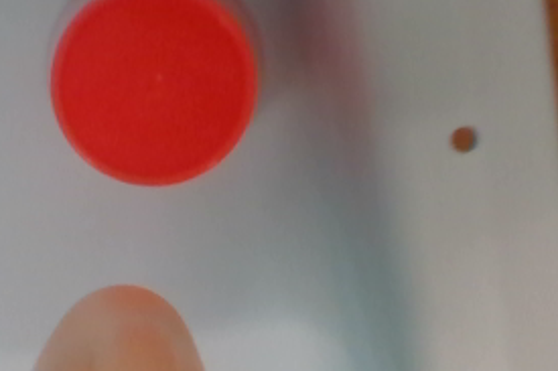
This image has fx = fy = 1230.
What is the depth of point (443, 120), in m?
0.176
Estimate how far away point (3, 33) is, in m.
0.236
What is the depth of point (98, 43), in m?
0.181
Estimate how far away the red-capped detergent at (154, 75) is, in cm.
17.8
